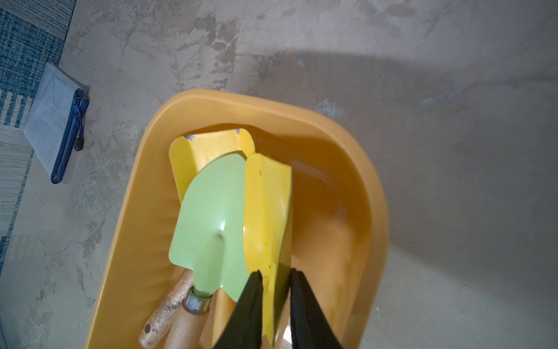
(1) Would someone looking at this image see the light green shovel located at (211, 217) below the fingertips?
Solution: No.
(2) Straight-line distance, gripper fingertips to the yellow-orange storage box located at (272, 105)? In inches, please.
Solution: roughly 3.2 inches
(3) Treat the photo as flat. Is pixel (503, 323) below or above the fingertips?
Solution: In the photo, pixel (503, 323) is below the fingertips.
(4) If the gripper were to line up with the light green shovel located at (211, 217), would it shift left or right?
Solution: Left, judging by the image.
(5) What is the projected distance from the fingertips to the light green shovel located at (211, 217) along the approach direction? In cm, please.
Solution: Around 5.5 centimetres to go.
